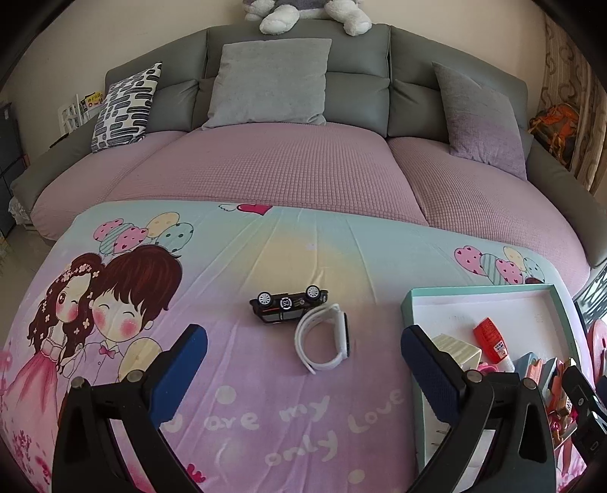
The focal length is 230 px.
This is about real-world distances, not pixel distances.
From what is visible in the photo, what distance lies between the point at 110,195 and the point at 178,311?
0.462 m

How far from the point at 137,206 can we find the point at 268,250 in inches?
11.86

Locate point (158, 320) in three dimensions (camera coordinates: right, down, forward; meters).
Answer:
(-0.156, 0.064, 0.212)

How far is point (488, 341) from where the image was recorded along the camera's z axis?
0.178 meters

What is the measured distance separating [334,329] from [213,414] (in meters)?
0.140

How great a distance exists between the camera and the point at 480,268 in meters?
0.265

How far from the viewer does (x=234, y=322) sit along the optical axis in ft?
0.717

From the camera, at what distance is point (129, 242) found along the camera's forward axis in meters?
0.283

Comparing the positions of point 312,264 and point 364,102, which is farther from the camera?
point 364,102

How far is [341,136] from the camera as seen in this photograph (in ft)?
1.928

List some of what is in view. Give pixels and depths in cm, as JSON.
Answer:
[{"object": "white watch", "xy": [324, 343], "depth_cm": 20.9}, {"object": "overturned toy car", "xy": [288, 305], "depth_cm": 20.6}, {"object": "tabletop", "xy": [247, 379], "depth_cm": 18.4}]

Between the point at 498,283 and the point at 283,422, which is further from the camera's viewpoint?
the point at 498,283

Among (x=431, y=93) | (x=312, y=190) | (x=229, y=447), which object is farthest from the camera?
(x=431, y=93)

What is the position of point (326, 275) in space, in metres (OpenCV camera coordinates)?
(0.026, 0.016, 0.259)

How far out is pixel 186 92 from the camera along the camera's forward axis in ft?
2.346

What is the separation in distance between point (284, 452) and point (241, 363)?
9.1cm

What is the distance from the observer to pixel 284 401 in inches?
6.83

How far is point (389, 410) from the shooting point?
0.164 metres
